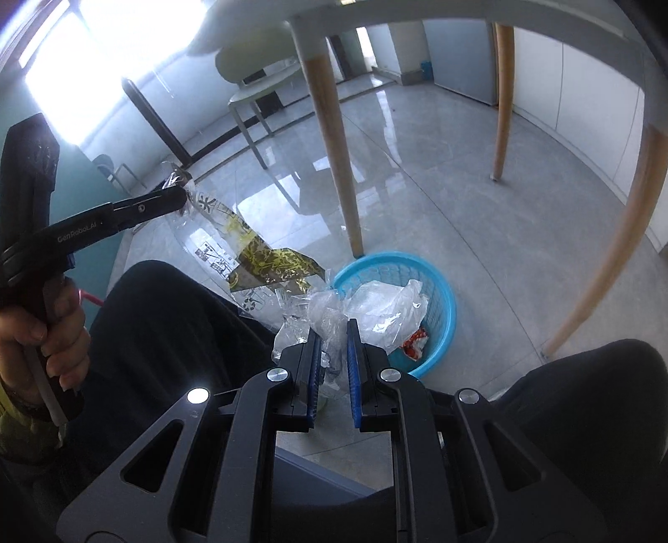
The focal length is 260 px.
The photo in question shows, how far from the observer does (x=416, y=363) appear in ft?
1.97

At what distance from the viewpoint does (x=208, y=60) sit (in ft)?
4.96

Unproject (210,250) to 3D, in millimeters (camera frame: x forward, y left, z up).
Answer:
(177, 92, 11)

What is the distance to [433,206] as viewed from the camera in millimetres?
844

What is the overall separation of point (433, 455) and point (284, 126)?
1853mm

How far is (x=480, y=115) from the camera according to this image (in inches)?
41.03

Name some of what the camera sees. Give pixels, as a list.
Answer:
- blue mesh basket [439, 288]

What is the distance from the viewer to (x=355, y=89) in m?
1.58

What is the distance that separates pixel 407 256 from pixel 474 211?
1.514ft

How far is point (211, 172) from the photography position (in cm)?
161.8

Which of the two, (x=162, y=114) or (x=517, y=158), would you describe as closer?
(x=517, y=158)

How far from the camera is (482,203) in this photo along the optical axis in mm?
782

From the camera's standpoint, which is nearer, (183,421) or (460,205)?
(183,421)

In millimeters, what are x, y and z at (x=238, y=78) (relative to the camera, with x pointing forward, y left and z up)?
(1105, 540, 1052)

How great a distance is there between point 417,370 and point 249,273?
0.33 meters

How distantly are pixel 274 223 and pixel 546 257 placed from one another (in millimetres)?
1042

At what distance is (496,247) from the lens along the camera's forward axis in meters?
0.69

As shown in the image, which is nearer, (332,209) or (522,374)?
(522,374)
